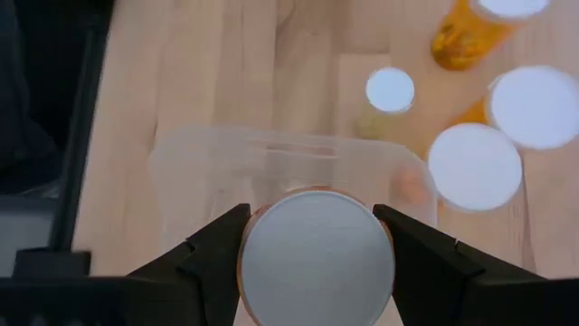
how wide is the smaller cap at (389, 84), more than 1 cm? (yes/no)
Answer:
Yes.
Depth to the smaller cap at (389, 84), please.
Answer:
6.4 in.
